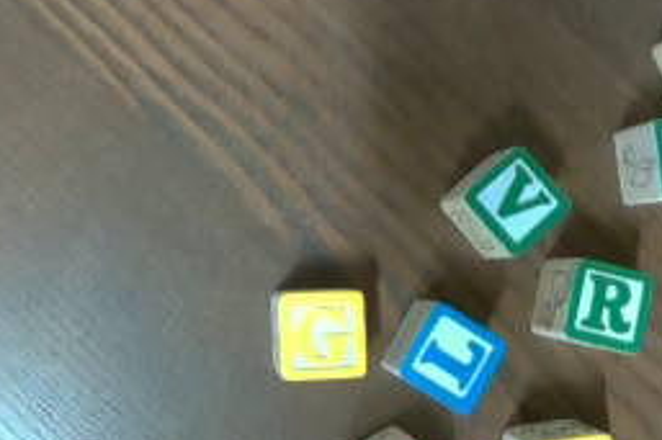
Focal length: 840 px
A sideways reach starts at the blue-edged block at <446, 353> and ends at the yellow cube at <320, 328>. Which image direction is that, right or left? left
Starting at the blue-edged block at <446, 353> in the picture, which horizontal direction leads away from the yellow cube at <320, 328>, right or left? right
